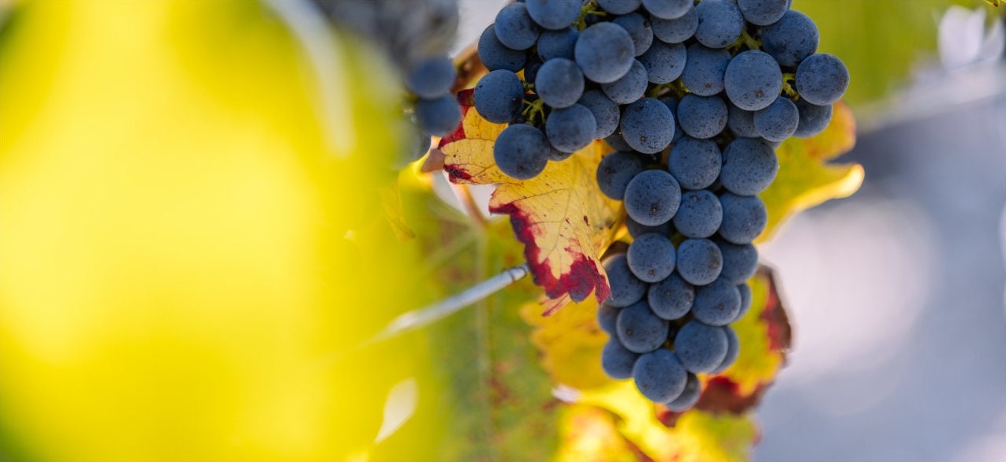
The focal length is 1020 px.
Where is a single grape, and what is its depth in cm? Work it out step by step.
Pixel: (652, 197)
Endpoints: (632, 217), (673, 176)
Size in the image = √((673 - 632)² + (217 - 176)²) = 58 px
Real size ≈ 1.3 cm
Distance from the camera = focal length · real size / size in the image = 1020 · 1.3 / 58 = 22.9 cm
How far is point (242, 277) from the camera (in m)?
0.135
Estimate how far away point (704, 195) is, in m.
0.239
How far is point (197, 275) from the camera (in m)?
0.134
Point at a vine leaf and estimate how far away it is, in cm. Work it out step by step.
Pixel: (542, 208)
Endpoints: (460, 94), (609, 292)
Size in the image = √((609 - 460)² + (292 - 94)²) = 248 px
Real size ≈ 5.7 cm
Distance from the camera = focal length · real size / size in the image = 1020 · 5.7 / 248 = 23.4 cm
